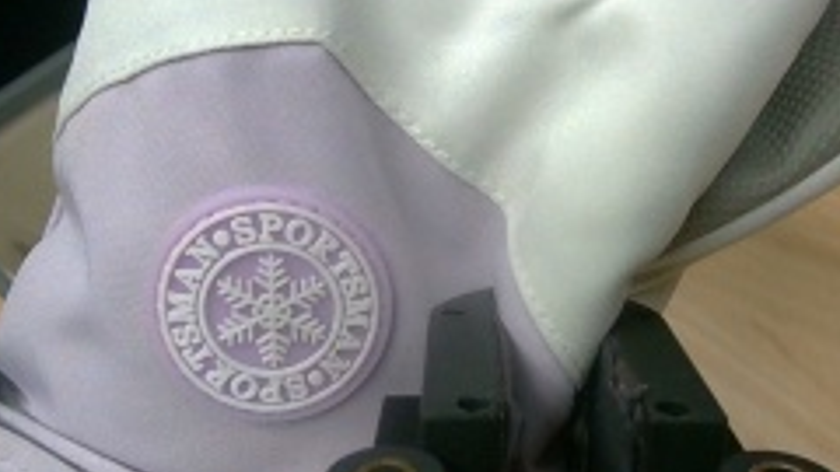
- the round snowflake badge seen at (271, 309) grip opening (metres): 0.026
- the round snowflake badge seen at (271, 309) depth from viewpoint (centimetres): 8.9
